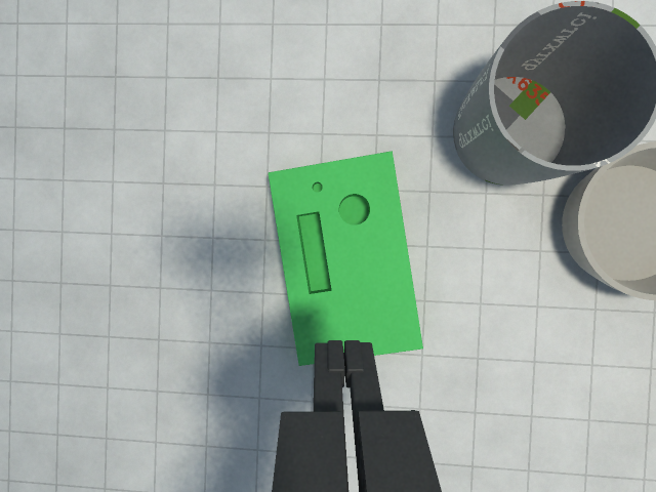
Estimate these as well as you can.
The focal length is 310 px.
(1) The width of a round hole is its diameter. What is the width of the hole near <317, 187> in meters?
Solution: 0.008 m
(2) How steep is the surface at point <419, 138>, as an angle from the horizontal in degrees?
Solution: 0 deg
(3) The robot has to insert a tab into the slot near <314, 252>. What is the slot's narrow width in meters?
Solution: 0.019 m
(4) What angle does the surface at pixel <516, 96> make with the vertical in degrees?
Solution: 90 deg
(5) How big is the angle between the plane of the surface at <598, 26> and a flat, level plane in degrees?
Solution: 89 deg
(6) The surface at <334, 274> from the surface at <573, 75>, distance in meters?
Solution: 0.237 m
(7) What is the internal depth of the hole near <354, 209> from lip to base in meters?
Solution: 0.014 m
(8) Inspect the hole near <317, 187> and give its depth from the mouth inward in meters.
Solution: 0.007 m
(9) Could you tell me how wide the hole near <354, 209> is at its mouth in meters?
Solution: 0.026 m
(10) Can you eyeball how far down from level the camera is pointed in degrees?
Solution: 87 deg
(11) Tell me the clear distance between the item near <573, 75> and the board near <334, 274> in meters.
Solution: 0.054 m
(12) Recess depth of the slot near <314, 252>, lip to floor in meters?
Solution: 0.015 m
